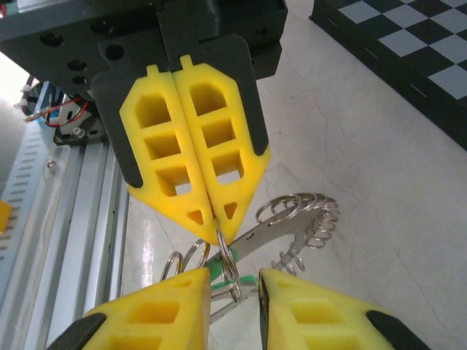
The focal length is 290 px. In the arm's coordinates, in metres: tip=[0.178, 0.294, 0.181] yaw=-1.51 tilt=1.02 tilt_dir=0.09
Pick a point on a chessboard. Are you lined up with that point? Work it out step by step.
Chessboard: pixel (411, 41)
Going straight down, the gripper lands at: (243, 327)
Offset right in the picture ≈ 0.210 m
Offset up in the picture ≈ 0.299 m
Picture right, in the arm's axes = (cos(yaw), sin(yaw)) = (cos(-1.51), sin(-1.51)) = (0.061, -0.998)
Picture up, in the arm's axes = (-sin(yaw), cos(yaw)) = (0.998, 0.061)
Move = offset right × picture right + offset up × picture up = 0.210 × (0.061, -0.998) + 0.299 × (0.998, 0.061) = (0.311, -0.191) m
New position = tip + move = (0.178, 0.294) + (0.311, -0.191) = (0.489, 0.103) m
Length of the move = √(0.311² + (-0.191)²) = 0.365 m
Lined up (within 0.02 m)? 0.365 ≥ 0.02, so no
